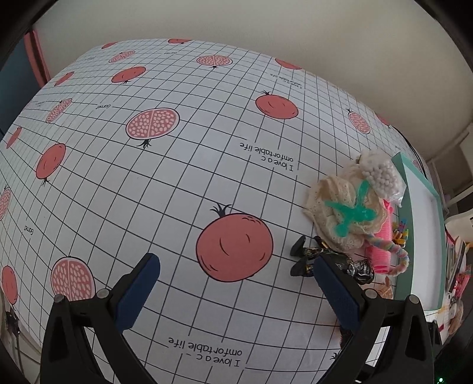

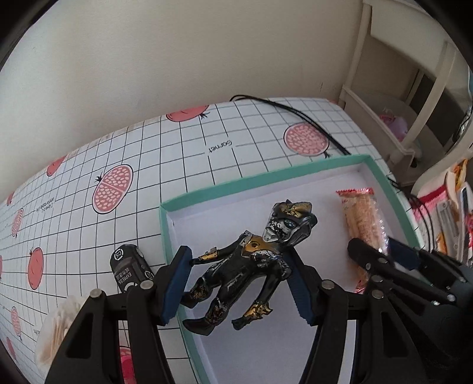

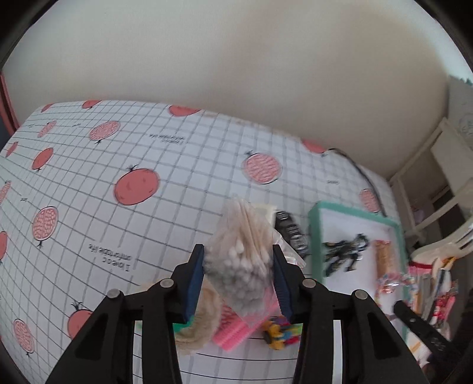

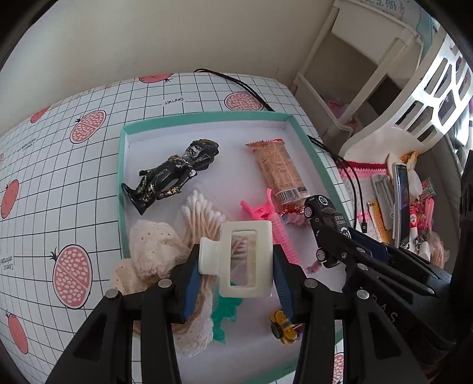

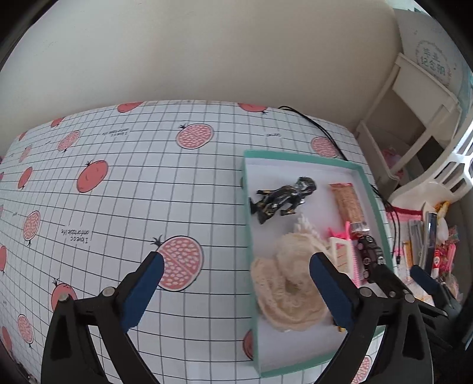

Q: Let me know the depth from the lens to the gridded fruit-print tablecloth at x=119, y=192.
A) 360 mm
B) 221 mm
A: B
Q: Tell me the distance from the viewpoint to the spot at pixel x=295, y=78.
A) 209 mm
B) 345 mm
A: B
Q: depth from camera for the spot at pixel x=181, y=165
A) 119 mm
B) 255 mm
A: B
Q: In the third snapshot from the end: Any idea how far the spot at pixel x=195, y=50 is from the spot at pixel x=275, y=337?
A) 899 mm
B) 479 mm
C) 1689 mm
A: B
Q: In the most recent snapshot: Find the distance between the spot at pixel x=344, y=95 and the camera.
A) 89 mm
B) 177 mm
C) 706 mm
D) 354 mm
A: D
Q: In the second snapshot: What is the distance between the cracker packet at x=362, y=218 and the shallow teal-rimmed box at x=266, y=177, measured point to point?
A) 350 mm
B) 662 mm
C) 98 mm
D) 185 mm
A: C
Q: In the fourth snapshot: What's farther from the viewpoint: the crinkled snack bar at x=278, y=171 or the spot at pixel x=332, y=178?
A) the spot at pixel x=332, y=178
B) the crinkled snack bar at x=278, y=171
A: A
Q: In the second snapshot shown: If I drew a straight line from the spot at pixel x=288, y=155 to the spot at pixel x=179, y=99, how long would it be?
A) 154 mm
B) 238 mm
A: B
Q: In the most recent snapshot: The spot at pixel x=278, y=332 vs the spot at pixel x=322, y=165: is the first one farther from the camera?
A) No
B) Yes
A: A
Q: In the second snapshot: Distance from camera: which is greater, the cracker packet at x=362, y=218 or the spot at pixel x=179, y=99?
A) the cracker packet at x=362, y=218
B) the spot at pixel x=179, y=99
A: B
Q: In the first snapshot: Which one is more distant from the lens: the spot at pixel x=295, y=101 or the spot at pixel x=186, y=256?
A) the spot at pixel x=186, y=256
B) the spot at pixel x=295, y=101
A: B
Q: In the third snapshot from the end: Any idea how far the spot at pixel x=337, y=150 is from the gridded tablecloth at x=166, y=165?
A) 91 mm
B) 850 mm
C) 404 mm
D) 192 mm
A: C
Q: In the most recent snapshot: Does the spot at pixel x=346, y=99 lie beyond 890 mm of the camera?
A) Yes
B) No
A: B
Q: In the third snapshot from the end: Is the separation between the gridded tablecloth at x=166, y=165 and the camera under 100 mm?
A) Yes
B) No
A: B
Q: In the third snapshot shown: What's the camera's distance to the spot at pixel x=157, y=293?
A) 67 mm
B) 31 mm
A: A
